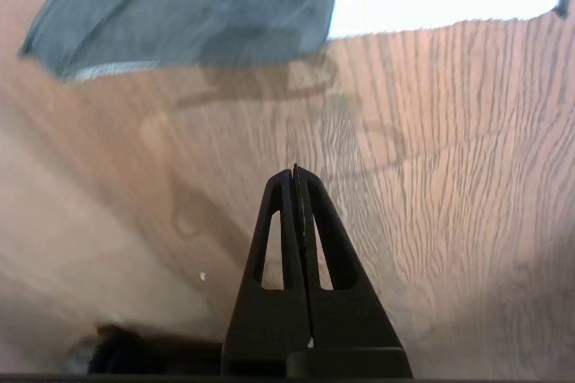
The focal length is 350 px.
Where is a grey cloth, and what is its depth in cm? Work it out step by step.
Location: (93, 36)
Edge pixels: (26, 39), (326, 39)
Apparent size = 326 − 26 = 300 px
Physical size ≈ 20.6 cm
Depth = focal length × physical size ÷ apparent size = 350 × 20.6 ÷ 300 = 24.0 cm
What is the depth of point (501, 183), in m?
0.33
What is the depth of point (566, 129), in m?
0.29
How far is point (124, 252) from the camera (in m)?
0.40
